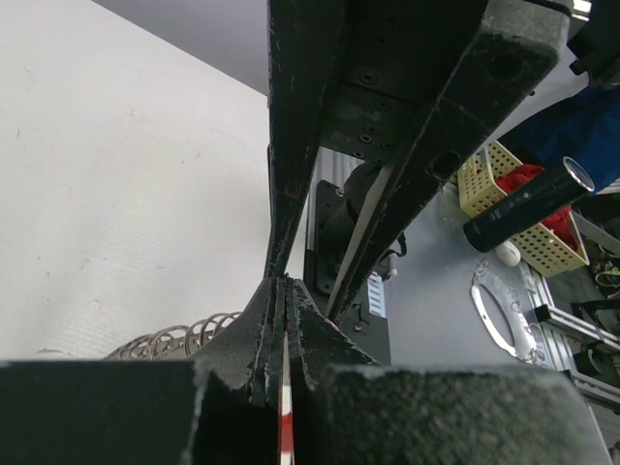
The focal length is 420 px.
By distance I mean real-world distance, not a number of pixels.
Q: Can you estimate how far the spot at (171, 126) is from the spot at (347, 294)? Reply in plain English.
A: Approximately 18.0 in.
Q: Distance of the spot at (452, 411) from the lens? Reply in plain English.
A: Somewhere near 1.2 in.
Q: What's the range from the camera to the spot at (90, 177)? Reply in plain English.
A: Looks like 17.2 in.
Q: the spot at (561, 299) further from lens than the spot at (418, 138)
Yes or no?
A: yes
